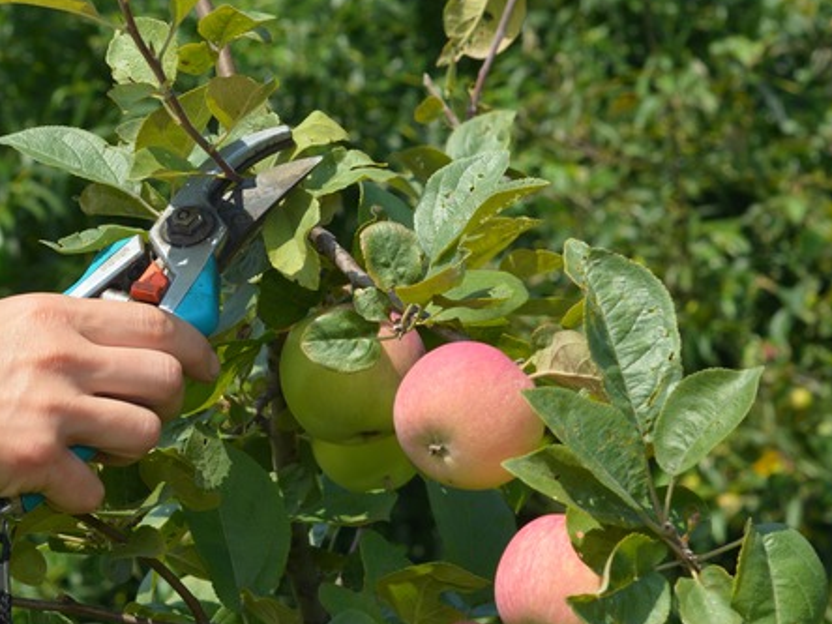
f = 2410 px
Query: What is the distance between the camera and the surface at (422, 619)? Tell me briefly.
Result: 1088 mm.
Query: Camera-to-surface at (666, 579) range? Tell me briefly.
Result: That's 982 mm.
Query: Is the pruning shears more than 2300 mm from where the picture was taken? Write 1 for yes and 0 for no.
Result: 0
